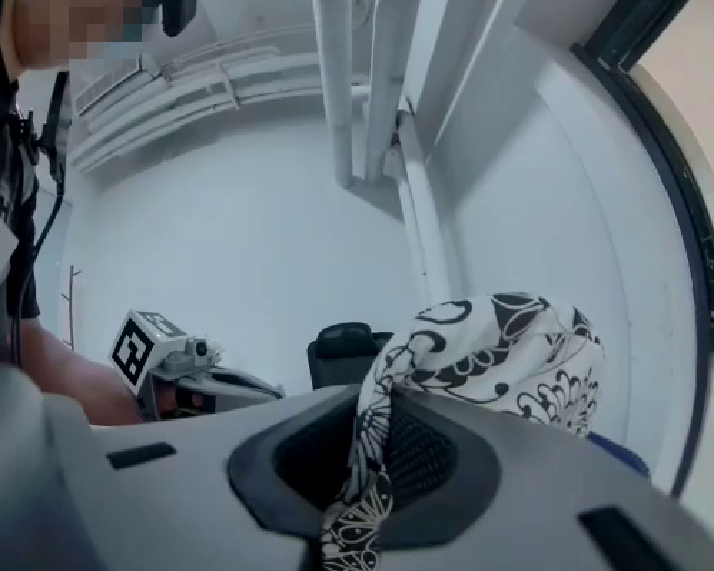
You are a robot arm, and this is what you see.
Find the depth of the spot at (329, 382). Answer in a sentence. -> From where the picture was taken, the spot at (329, 382) is about 1088 mm away.
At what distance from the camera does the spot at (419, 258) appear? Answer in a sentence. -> The distance between the camera and the spot at (419, 258) comes out to 940 mm.
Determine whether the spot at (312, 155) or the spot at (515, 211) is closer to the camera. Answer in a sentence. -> Of the spot at (312, 155) and the spot at (515, 211), the shallower in depth is the spot at (515, 211).
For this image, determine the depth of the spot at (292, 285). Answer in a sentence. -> The spot at (292, 285) has a depth from the camera of 1323 mm.
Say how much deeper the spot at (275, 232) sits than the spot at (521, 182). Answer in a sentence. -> Subtracting the depth of the spot at (521, 182) from that of the spot at (275, 232) gives 858 mm.
